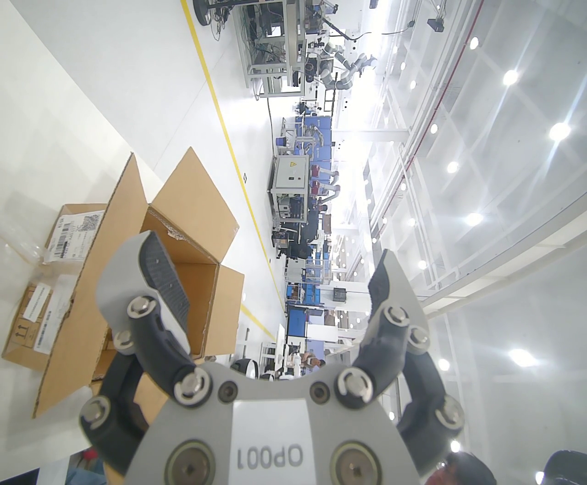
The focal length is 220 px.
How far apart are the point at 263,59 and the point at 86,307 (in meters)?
3.968

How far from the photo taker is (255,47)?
9.922 ft

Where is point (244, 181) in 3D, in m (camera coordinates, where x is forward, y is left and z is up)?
(3.118, 0.493, 0.812)

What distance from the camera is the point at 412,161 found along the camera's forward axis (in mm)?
5453

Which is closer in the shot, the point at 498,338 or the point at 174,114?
the point at 174,114

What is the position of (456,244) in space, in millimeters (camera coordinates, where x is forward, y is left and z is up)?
(4040, -3384, -109)

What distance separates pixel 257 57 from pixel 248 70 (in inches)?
14.79

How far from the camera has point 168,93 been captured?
1477 mm

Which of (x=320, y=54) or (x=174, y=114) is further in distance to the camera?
(x=320, y=54)

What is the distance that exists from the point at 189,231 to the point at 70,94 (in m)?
0.299

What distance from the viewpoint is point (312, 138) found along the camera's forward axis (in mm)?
5851

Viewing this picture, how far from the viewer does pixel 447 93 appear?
423.1 centimetres

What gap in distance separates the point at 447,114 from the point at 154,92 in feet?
17.565

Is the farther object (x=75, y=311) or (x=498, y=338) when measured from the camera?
(x=498, y=338)

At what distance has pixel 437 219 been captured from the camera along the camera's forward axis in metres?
4.471

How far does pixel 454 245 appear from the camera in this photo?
4095 millimetres

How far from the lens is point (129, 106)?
1165 mm
